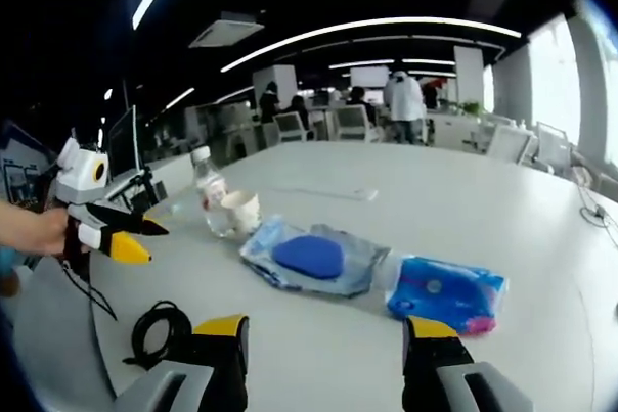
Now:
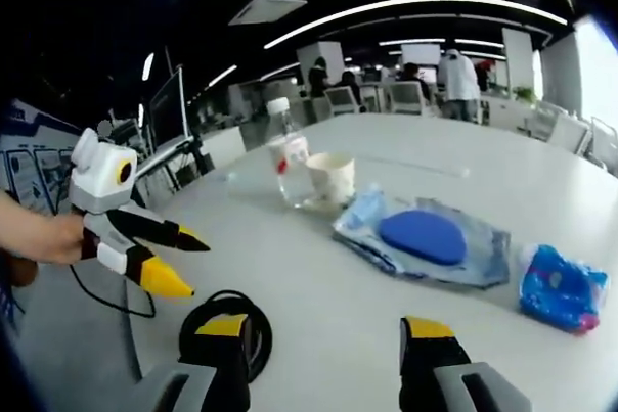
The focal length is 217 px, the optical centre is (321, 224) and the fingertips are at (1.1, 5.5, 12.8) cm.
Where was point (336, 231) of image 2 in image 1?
[241, 255]
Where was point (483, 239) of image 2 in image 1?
[364, 256]
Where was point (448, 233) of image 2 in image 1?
[330, 253]
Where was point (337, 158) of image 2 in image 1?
[244, 197]
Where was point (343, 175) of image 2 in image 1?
[246, 211]
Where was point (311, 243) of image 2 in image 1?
[225, 265]
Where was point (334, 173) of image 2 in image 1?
[238, 209]
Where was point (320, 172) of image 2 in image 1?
[228, 209]
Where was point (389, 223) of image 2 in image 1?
[282, 247]
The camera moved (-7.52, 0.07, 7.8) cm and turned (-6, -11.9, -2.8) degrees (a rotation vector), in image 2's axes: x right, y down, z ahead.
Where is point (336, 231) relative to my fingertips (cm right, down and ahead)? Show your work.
Match in image 1: (241, 255)
Lens distortion: too large to triangulate
Estimated depth: about 26.7 cm
Right of the camera = (x - centre x) * depth / focal length = (336 - 321) * 26.7 / 217 = 1.8 cm
Down from the camera = (y - centre y) * depth / focal length = (231 - 224) * 26.7 / 217 = 0.9 cm
Offset = (right, down, depth) - fingertips = (1.8, 0.9, 26.7) - (1.1, 5.5, 12.8) = (0.7, -4.6, 13.9) cm
If I closed now, would that point be between the fingertips? no
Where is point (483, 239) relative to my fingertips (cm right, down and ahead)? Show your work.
Match in image 1: (364, 256)
Lens distortion: too large to triangulate
Estimated depth: about 20.6 cm
Right of the camera: about 19.4 cm
Down from the camera: about 1.8 cm
Offset = (right, down, depth) - fingertips = (19.4, 1.8, 20.6) - (1.1, 5.5, 12.8) = (18.3, -3.7, 7.8) cm
If I closed now, would that point be between the fingertips? no
